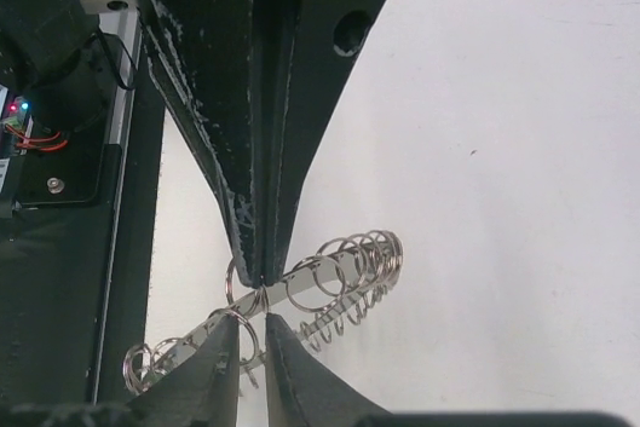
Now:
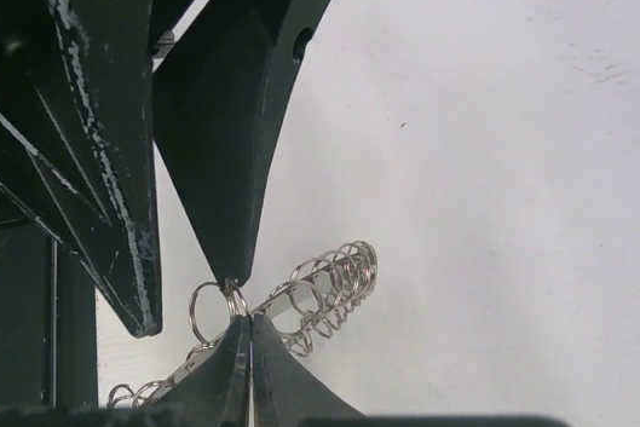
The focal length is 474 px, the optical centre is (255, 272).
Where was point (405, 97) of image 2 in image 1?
[478, 124]
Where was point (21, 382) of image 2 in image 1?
[70, 357]
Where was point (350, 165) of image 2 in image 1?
[414, 185]
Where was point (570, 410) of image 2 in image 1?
out of view
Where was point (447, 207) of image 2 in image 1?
[509, 239]
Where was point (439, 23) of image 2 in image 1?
[521, 53]
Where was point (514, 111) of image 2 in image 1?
[591, 150]
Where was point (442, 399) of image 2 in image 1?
out of view
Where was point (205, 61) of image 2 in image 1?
moved
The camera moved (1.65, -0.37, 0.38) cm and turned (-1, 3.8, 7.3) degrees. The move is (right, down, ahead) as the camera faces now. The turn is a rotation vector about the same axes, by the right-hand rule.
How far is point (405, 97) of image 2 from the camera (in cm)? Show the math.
Match in image 1: (478, 124)
Lens distortion: small
With the camera's turn undone = (478, 124) rotated by (1, -3.8, -7.3) degrees = (422, 94)
Shift in x = 422 - 405 = 17 px
Pixels from centre = 422 - 255 = 167 px
Depth = (focal length × move right - pixels from centre × move ahead) / shift = (474 × 1.65 - 167 × 0.38) / 17 = (782.1 - 63.46) / 17 = 718.64 / 17 = 42.3 cm
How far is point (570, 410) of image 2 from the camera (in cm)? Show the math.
Match in image 1: out of view, so can't triangulate
Estimated depth ≈ 31.2 cm
